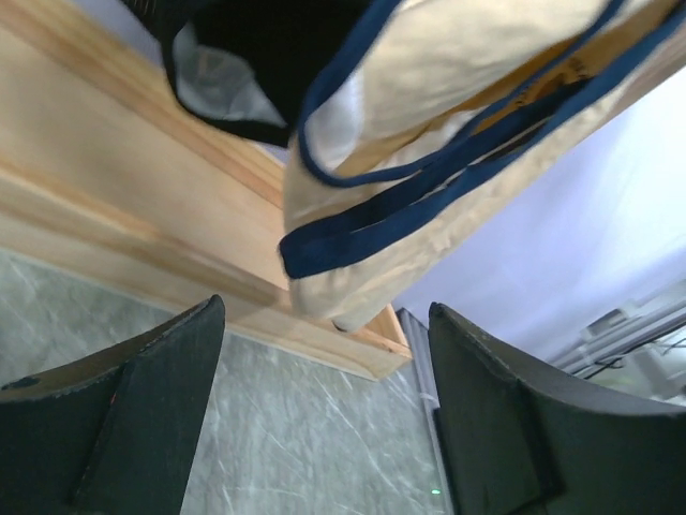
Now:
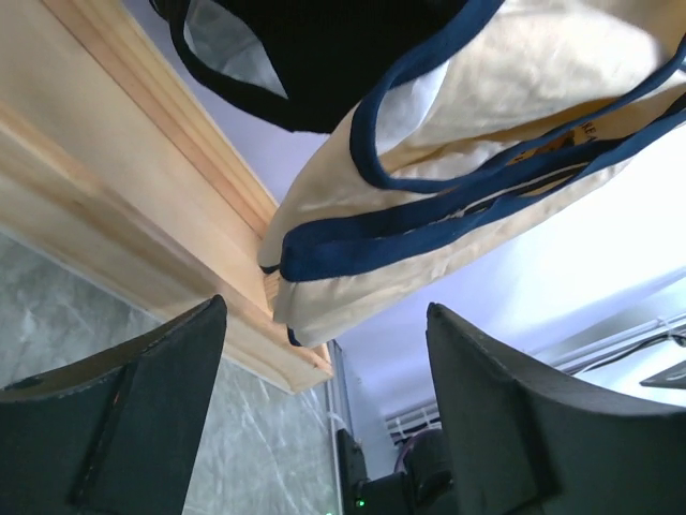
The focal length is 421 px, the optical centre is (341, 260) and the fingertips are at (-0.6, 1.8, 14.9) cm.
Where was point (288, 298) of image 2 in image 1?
[296, 294]
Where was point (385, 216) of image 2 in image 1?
[367, 206]
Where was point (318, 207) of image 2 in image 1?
[309, 211]
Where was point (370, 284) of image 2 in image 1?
[367, 271]
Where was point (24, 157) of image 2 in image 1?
[87, 222]
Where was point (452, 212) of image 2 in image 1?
[432, 189]
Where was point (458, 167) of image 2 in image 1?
[430, 146]
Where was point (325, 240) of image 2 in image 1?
[308, 241]
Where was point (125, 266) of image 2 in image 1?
[191, 292]
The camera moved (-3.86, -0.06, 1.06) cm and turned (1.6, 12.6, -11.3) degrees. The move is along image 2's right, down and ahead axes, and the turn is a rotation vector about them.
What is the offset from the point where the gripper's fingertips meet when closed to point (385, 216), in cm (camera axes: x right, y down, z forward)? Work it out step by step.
Match in image 1: (367, 206)
Lens distortion: small
Corrected for the turn = (367, 206) rotated by (-1.6, -12.6, 11.3) degrees = (284, 214)
Disparity in x = 284 - 385 = -101 px
Pixels from centre = 284 - 341 = -57 px
Depth = (focal length * move right - pixels from centre * move ahead) / disparity = (421 * (-3.86) - (-57) * 1.06) / (-101) = (-1625.06 - (-60.42)) / (-101) = -1564.64 / (-101) = 15.5 cm
Right of the camera = (x - centre x) * depth / focal length = (385 - 341) * 15.5 / 421 = 1.6 cm
Down from the camera = (y - centre y) * depth / focal length = (216 - 260) * 15.5 / 421 = -1.6 cm
From the fingertips = (right, down, depth) - fingertips = (1.6, -1.6, 15.5) - (-0.6, 1.8, 14.9) = (2.2, -3.4, 0.6) cm
Would the fingertips close on that exact spot? no
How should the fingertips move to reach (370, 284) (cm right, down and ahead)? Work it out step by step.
Match in image 1: (367, 271)
Lens distortion: small
Corrected for the turn = (367, 271) rotated by (-1.6, -12.6, 11.3) degrees = (271, 279)
Disparity in x = 271 - 370 = -99 px
Pixels from centre = 271 - 341 = -70 px
Depth = (focal length * move right - pixels from centre * move ahead) / disparity = (421 * (-3.86) - (-70) * 1.06) / (-99) = (-1625.06 - (-74.2)) / (-99) = -1550.86 / (-99) = 15.7 cm
Right of the camera = (x - centre x) * depth / focal length = (370 - 341) * 15.7 / 421 = 1.1 cm
Down from the camera = (y - centre y) * depth / focal length = (284 - 260) * 15.7 / 421 = 0.9 cm
From the fingertips = (right, down, depth) - fingertips = (1.1, 0.9, 15.7) - (-0.6, 1.8, 14.9) = (1.7, -0.9, 0.8) cm
Would the fingertips close on that exact spot? maybe
